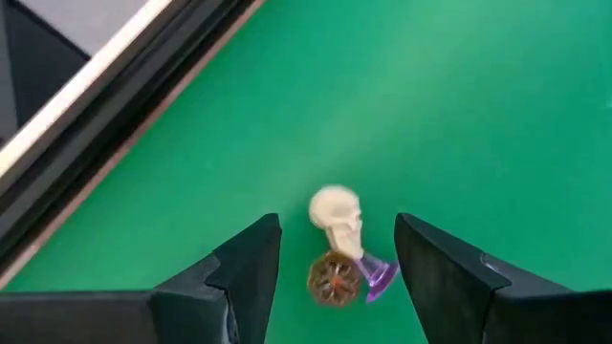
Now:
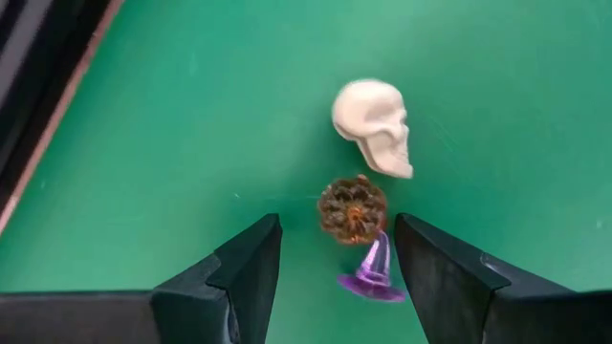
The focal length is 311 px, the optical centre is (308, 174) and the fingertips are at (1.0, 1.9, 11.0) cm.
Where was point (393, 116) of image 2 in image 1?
[351, 213]
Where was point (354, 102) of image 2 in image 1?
[324, 201]
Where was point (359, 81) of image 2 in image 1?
[329, 186]
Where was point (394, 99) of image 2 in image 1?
[353, 202]
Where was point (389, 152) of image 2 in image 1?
[348, 239]
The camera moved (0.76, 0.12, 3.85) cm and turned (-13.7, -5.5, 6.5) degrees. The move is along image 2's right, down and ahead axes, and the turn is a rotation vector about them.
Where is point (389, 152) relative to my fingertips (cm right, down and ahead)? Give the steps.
In image 1: (348, 239)
Lens distortion: small
Without the rotation = (348, 239) rotated by (13.7, 5.5, -6.5) degrees = (381, 158)
Disparity in x = 381 − 389 = -8 px, too small to triangulate
Estimated depth ≈ 9.3 cm
Right of the camera = (x − centre x) × depth ÷ focal length = (389 − 308) × 9.3 ÷ 311 = 2.4 cm
Down from the camera = (y − centre y) × depth ÷ focal length = (152 − 174) × 9.3 ÷ 311 = -0.7 cm
From the fingertips = (right, down, depth) − fingertips = (2.4, -0.7, 9.3) − (1.0, 1.9, 11.0) = (1.4, -2.6, -1.7) cm
If I closed now, would that point be between the fingertips? no
